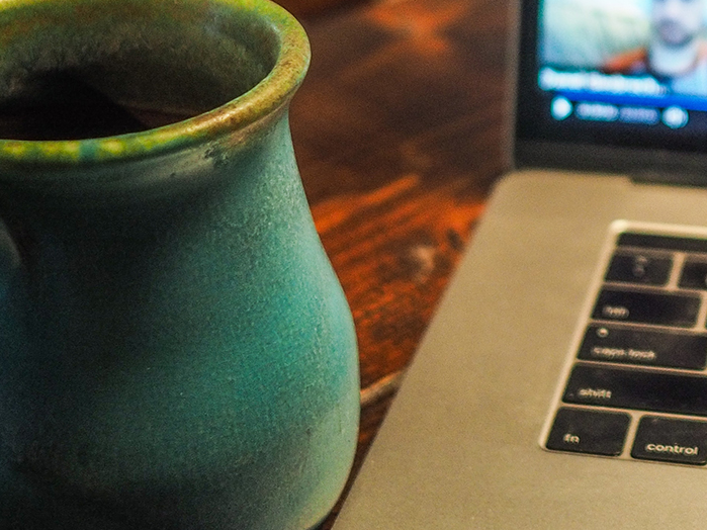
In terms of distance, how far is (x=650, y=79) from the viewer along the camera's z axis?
503mm

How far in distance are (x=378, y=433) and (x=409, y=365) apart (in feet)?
0.15

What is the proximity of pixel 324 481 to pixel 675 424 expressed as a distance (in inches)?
4.5

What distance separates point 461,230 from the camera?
546mm

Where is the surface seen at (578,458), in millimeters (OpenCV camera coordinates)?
(67, 58, 390)

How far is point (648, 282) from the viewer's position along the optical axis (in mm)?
461

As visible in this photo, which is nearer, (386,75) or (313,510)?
(313,510)

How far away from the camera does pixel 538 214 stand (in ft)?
1.68

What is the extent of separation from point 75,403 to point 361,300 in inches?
8.4

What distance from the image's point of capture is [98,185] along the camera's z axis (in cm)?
28

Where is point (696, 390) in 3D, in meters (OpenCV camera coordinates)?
(0.11, 0.04, 0.41)

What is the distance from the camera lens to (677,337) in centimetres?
43

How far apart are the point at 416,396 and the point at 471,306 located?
0.05 m

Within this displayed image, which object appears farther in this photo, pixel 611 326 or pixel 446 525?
pixel 611 326

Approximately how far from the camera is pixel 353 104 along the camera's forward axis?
0.66m

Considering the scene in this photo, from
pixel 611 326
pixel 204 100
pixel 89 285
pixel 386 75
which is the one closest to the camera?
pixel 89 285

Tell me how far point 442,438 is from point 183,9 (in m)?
0.15

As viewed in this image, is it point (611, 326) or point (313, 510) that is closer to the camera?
point (313, 510)

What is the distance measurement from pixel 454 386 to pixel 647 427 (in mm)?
67

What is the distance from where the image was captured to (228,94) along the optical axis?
1.11 ft

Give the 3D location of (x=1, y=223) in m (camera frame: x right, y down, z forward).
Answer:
(-0.07, -0.01, 0.28)

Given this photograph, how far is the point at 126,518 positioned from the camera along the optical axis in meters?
0.32

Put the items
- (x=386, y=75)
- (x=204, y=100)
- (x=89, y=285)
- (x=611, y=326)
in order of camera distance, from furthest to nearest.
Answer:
(x=386, y=75) → (x=611, y=326) → (x=204, y=100) → (x=89, y=285)
